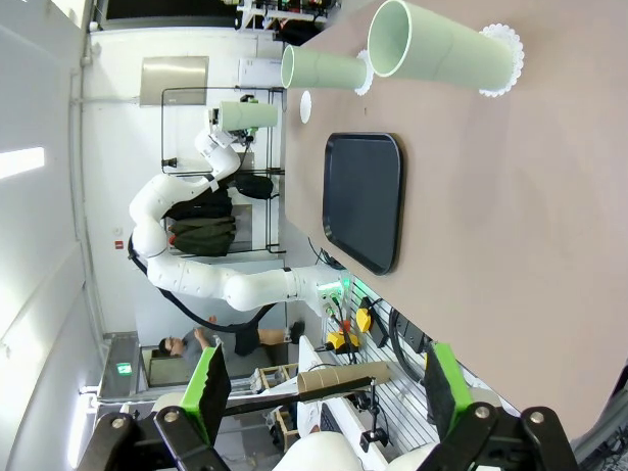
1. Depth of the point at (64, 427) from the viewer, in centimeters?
251.3 centimeters
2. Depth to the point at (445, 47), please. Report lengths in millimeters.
318 millimeters
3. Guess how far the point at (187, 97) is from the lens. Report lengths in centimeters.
388.3 centimeters
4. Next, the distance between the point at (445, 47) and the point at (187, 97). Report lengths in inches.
163.3 inches
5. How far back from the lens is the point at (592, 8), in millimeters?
238 millimeters
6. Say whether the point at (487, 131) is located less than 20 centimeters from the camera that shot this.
No
